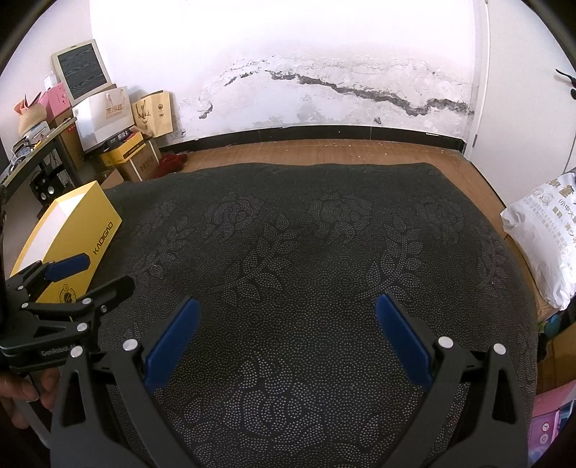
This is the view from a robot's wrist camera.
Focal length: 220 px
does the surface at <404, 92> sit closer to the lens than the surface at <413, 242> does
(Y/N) N
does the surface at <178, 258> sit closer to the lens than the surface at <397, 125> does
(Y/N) Y
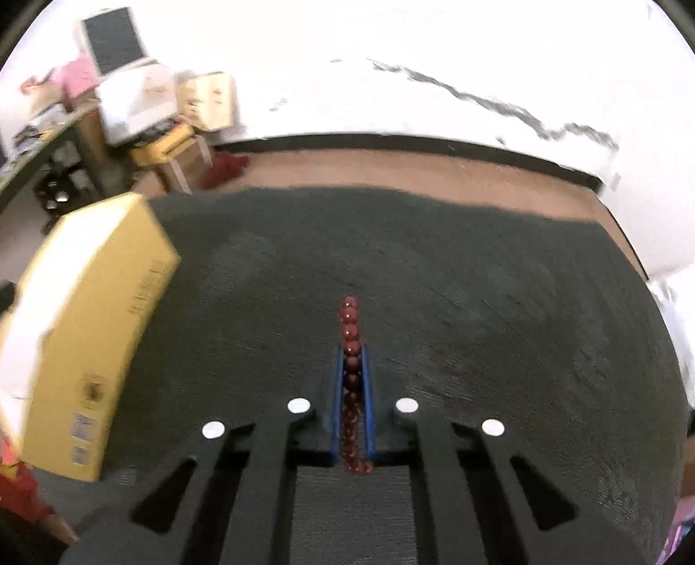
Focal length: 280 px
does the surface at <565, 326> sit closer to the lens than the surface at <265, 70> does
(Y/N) Y
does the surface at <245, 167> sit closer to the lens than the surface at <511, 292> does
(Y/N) N
